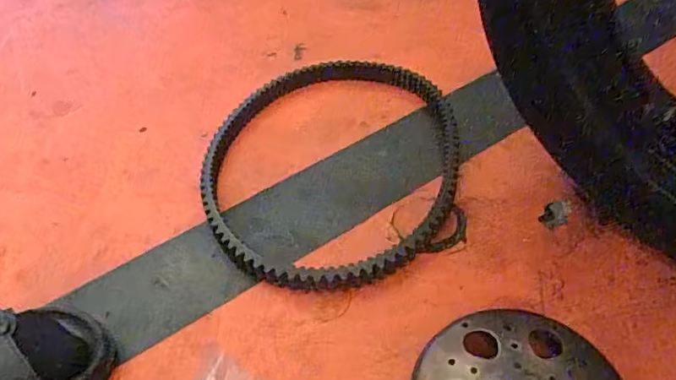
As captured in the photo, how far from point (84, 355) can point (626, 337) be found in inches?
18.01

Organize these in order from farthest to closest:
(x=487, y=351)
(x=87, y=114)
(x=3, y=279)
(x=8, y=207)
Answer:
(x=87, y=114), (x=8, y=207), (x=3, y=279), (x=487, y=351)

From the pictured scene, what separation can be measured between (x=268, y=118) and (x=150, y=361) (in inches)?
12.37

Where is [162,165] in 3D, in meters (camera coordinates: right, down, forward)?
(-0.208, -0.029, 0.612)

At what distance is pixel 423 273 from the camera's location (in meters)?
0.48

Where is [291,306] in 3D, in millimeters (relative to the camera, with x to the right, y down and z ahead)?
(-43, 106, 468)

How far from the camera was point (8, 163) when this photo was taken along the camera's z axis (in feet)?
2.13

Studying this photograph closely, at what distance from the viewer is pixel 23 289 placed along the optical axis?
52.2 cm

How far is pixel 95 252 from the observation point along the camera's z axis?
54.0 cm

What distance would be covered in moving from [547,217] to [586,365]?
0.626 feet

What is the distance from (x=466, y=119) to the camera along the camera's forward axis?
607 millimetres

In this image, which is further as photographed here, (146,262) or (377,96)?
(377,96)

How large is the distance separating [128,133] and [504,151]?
471mm

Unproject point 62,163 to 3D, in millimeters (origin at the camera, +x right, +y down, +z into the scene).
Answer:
(-341, -33, 640)

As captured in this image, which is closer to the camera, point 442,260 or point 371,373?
point 371,373

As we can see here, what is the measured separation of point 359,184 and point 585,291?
9.91 inches

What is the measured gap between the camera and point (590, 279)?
1.570ft

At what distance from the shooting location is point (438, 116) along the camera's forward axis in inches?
24.48

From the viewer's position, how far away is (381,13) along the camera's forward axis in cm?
94.4

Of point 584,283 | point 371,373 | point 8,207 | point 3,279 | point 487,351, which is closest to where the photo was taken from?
point 487,351

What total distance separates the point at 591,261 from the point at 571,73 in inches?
9.25

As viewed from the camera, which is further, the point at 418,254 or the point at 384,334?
the point at 418,254

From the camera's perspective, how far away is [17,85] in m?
0.76
